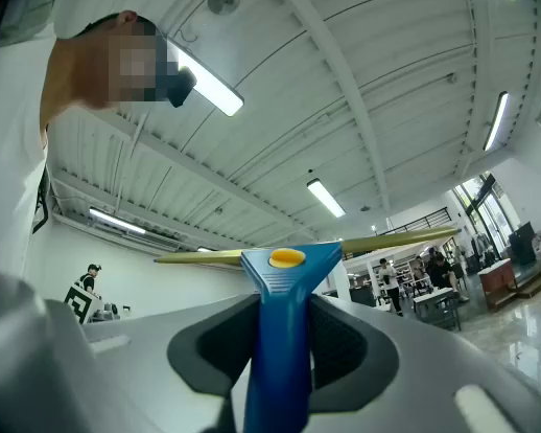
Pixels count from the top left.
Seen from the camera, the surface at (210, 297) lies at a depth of 179.2 in.
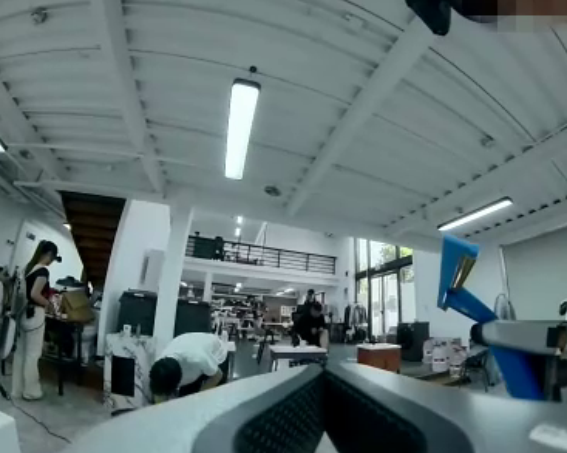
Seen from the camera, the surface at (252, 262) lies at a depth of 209.0 in.
